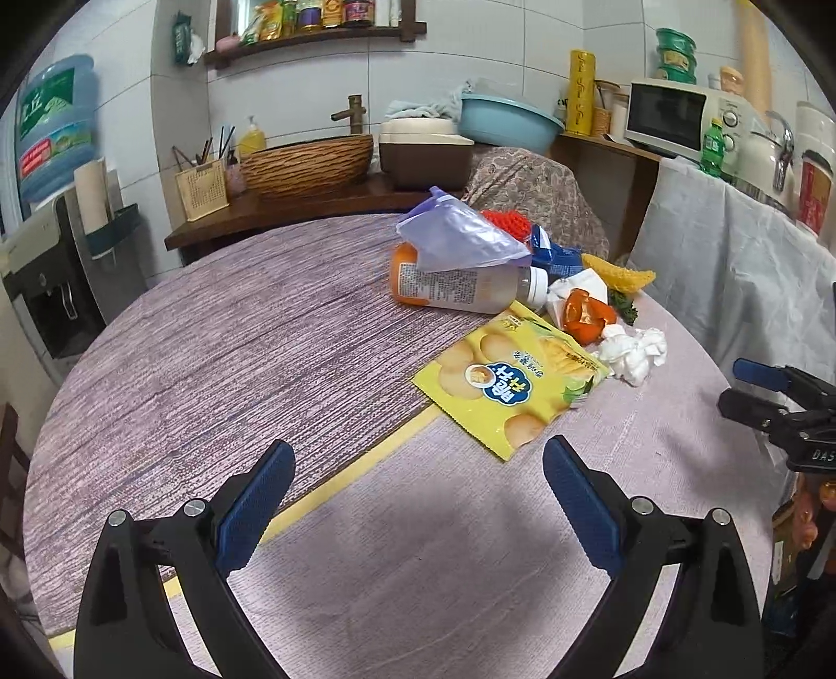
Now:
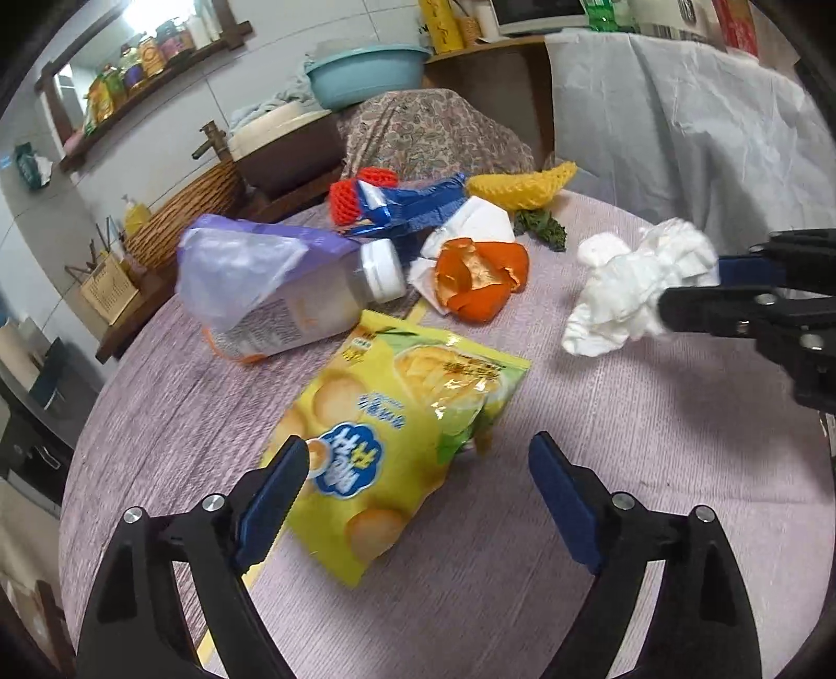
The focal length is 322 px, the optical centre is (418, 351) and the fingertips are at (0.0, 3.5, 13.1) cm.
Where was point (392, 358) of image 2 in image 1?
[536, 337]
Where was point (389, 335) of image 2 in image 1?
[533, 323]
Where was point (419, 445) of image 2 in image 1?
[552, 389]
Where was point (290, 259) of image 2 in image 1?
[519, 253]
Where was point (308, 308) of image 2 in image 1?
[490, 287]
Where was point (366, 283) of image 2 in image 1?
[528, 290]
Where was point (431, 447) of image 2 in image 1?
[559, 392]
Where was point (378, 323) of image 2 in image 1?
[526, 313]
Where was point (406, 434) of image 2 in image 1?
[544, 381]
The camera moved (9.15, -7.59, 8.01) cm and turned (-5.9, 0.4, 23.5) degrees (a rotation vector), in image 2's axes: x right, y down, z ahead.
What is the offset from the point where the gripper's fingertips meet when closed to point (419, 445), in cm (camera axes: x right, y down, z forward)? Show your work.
Match in image 1: (552, 389)
Lens distortion: small
With the camera's turn undone = (552, 389) rotated by (5.9, -0.4, -23.5) degrees = (547, 301)
Shift in y = 301 - 445 = -144 px
Pixels from centre = 301 - 351 = -50 px
Depth = (focal length × move down - pixels from centre × move ahead) / shift = (322 × (-7.59) - (-50) × 8.01) / (-144) = (-2443.98 - (-400.5)) / (-144) = -2043.48 / (-144) = 14.2 cm
Right of the camera ≈ 0.1 cm
Down from the camera ≈ 4.3 cm
From the fingertips = (right, down, depth) - fingertips = (0.1, 4.3, 14.2) - (0.0, 3.5, 13.1) = (0.1, 0.8, 1.1) cm
Between the fingers? maybe
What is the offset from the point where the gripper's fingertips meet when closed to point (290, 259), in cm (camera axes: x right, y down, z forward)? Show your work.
Match in image 1: (519, 253)
Lens distortion: too large to triangulate
Depth by eye ≈ 13.4 cm
Right of the camera ≈ -5.8 cm
Down from the camera ≈ -4.2 cm
From the fingertips = (right, down, depth) - fingertips = (-5.8, -4.2, 13.4) - (0.0, 3.5, 13.1) = (-5.8, -7.7, 0.3) cm
Between the fingers? no
